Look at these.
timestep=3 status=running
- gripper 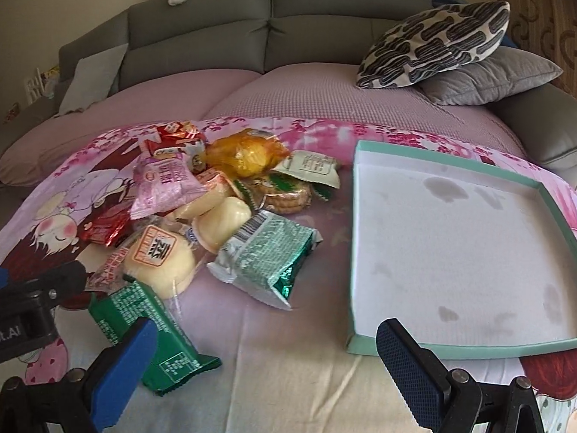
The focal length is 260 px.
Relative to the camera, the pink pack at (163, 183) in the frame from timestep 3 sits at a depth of 201 millimeters.
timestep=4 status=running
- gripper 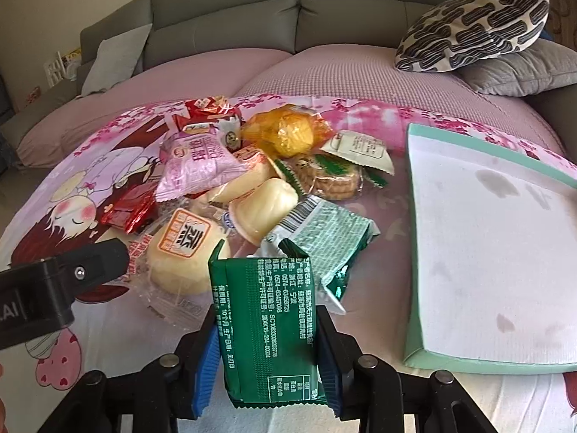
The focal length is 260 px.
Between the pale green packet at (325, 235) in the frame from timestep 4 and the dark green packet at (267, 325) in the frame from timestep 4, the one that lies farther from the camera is the pale green packet.
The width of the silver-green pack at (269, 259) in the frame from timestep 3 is 55 millimeters.
